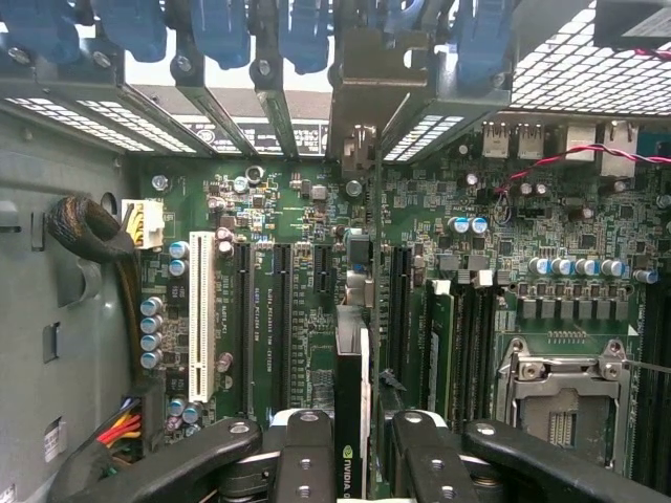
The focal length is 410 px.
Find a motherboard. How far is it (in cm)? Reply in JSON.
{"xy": [499, 299], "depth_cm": 22.3}
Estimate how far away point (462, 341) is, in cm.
22.2
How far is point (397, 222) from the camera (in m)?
0.219
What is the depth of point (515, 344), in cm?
22.5
